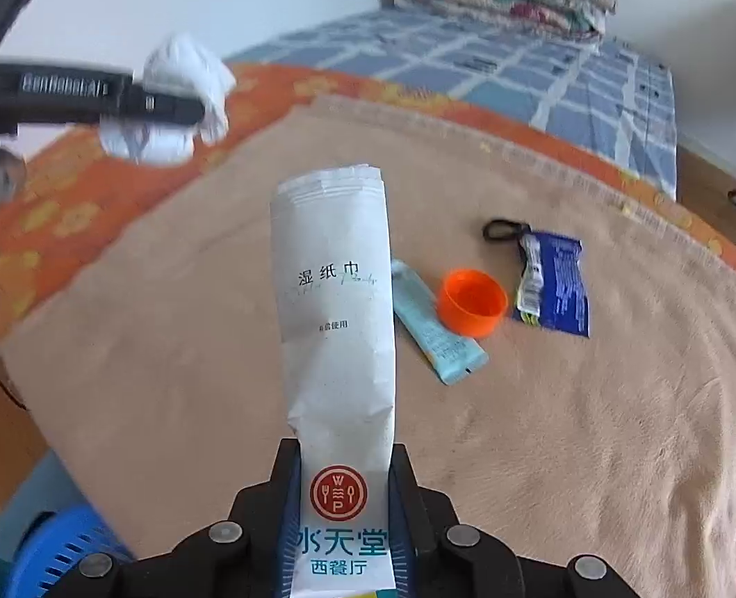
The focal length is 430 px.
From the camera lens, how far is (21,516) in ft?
1.45

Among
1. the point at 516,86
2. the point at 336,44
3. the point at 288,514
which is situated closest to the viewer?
the point at 288,514

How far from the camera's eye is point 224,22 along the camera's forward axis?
84.8 cm

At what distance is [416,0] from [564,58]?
55.2 cm

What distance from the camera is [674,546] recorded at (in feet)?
0.63

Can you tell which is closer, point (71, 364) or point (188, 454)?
point (188, 454)

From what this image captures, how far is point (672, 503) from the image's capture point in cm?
21.3

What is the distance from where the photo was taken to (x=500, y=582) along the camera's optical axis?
0.200ft

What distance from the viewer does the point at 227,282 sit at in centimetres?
32.9

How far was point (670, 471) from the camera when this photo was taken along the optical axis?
0.23 meters

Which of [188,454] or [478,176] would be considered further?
[478,176]

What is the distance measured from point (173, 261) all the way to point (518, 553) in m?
0.34

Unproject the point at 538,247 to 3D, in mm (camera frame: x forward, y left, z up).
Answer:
(330, -140, 44)

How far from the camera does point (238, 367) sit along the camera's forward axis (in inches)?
11.01

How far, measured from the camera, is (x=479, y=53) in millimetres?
867

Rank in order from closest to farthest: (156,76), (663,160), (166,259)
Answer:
(156,76)
(166,259)
(663,160)

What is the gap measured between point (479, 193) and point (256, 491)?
372 millimetres

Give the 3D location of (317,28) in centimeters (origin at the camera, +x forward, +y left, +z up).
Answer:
(103.5, 12.7, 77.1)

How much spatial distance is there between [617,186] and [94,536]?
2.276ft

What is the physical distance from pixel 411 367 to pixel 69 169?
1.991 feet

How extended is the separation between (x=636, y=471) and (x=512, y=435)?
0.10 meters

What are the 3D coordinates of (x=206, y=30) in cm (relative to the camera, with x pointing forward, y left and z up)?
(82.2, 36.4, 65.3)

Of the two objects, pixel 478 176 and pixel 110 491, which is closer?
pixel 110 491
